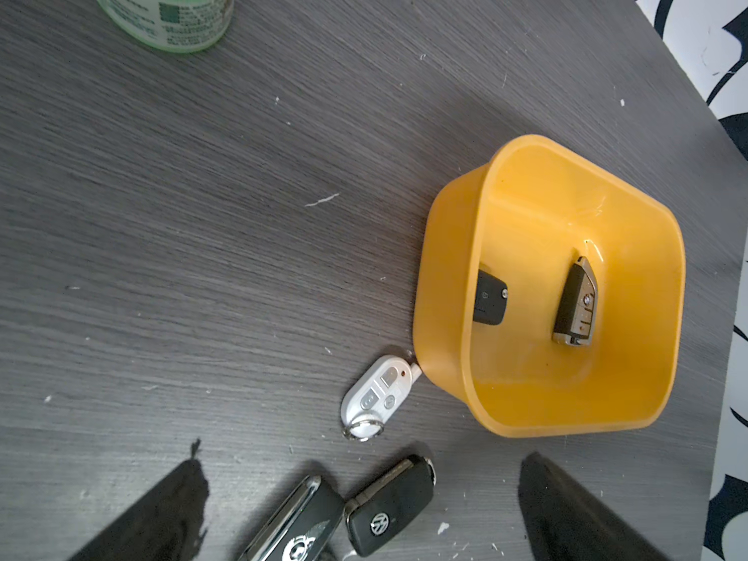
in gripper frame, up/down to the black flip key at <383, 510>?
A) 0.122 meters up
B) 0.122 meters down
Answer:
B
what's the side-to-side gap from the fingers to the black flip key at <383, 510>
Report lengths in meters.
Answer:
0.015 meters to the right
